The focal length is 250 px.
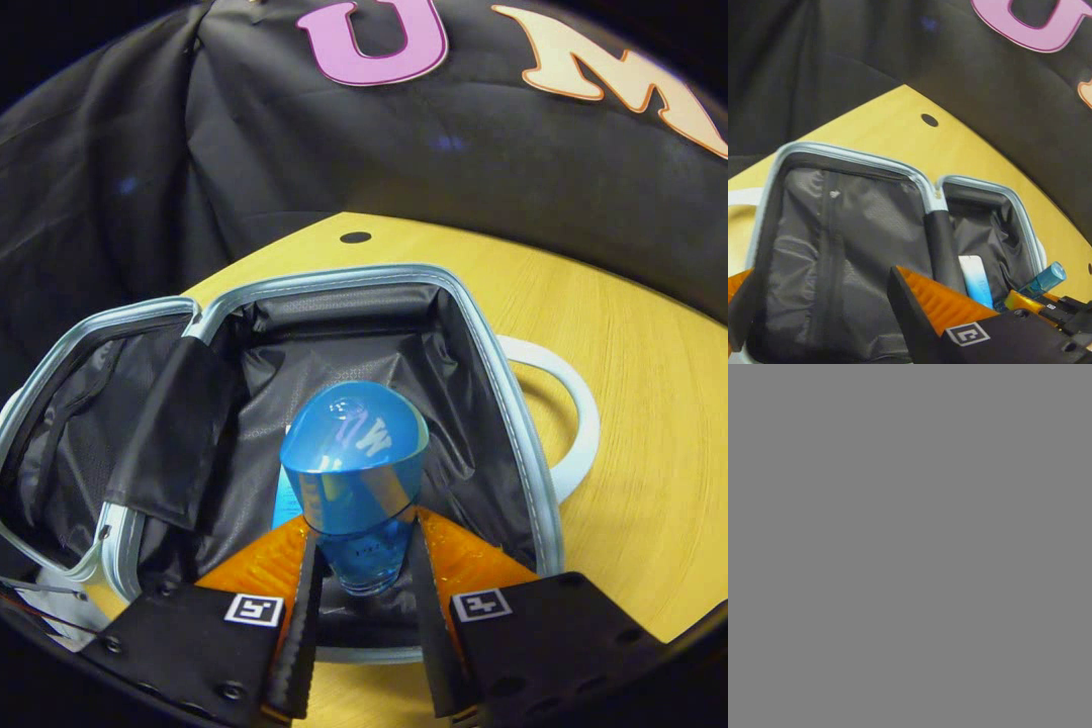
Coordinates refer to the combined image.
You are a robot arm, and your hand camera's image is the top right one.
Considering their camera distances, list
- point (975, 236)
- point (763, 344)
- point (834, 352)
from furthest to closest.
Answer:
1. point (975, 236)
2. point (834, 352)
3. point (763, 344)

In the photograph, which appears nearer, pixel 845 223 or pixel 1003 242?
pixel 845 223

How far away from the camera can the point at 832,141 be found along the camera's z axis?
42.5 cm

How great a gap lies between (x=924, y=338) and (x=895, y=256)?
0.201 meters

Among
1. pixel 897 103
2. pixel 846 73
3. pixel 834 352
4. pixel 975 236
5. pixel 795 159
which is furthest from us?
pixel 846 73

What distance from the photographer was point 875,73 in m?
0.768

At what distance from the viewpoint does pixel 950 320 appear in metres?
0.088

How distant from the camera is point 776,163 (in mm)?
235

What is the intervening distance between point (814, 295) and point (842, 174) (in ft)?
0.571

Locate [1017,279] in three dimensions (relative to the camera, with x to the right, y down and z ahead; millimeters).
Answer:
(226, 208, 416)

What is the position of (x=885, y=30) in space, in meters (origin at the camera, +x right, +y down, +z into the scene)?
(-0.034, -0.534, 0.637)

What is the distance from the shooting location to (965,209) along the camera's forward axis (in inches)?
18.21

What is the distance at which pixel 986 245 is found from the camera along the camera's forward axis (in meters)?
0.444

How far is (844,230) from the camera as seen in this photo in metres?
0.262

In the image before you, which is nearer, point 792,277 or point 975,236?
point 792,277

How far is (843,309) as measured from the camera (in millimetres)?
209

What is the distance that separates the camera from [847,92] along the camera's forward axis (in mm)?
846

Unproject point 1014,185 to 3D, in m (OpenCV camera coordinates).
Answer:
(0.319, 0.013, 0.693)

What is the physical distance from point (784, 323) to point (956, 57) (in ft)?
2.522

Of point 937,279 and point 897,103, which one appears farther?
point 897,103

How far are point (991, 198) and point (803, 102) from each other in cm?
79.9

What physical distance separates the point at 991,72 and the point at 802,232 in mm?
675

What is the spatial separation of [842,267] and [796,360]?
0.121 m
